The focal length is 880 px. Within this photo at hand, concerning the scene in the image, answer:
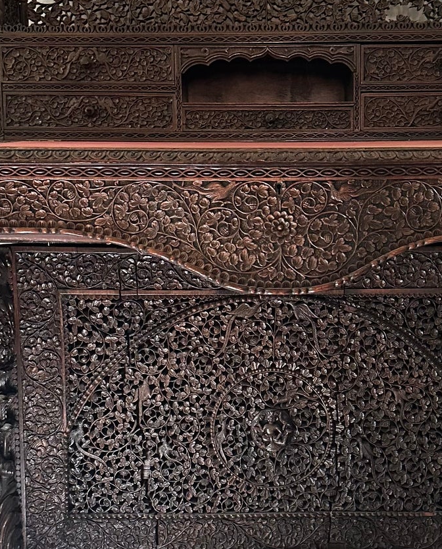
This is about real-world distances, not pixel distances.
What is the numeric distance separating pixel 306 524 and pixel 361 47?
3.83 ft

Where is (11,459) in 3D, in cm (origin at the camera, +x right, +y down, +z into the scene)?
(-51, 45, 218)

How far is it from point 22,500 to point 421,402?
101cm

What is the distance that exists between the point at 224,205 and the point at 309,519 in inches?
38.4

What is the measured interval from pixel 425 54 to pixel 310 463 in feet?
3.36

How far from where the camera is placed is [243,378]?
2.13m

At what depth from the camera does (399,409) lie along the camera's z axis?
211cm

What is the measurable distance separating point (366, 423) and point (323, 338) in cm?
24

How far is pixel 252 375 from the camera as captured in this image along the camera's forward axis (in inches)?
83.6

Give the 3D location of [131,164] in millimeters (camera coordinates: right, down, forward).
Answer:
(-152, -186, 1526)

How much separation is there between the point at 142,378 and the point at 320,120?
759 mm

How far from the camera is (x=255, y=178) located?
151cm

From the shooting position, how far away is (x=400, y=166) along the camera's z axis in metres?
1.50

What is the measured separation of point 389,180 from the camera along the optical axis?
59.3 inches

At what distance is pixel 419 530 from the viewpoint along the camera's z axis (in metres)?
2.12

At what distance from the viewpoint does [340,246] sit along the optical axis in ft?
4.92

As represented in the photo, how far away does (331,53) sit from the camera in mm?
2117

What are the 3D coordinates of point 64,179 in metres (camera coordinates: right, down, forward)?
(-0.27, -0.16, 1.55)
